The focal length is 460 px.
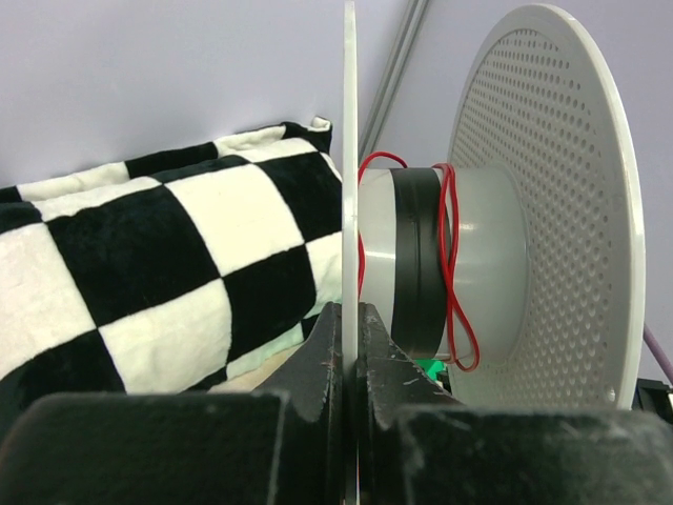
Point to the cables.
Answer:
[446, 253]

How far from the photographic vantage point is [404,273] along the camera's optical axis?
0.191m

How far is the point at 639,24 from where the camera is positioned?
0.585 m

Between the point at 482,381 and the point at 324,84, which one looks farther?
the point at 324,84

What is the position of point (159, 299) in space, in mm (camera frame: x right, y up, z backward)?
(-205, -54, -534)

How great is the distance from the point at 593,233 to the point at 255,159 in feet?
2.084

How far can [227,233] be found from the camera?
0.612 metres

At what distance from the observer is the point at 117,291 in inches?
20.25

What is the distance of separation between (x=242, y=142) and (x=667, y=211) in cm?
67.2

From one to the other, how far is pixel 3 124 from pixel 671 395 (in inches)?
30.77

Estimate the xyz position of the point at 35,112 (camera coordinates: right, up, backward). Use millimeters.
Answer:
(-366, 171, -560)

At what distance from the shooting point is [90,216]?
556 millimetres

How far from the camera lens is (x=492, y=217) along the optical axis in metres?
0.195

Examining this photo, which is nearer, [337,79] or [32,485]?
[32,485]

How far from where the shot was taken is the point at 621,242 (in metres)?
0.129

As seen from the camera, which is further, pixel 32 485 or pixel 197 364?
pixel 197 364

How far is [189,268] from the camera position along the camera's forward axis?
565 millimetres

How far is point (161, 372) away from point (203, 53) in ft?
1.459
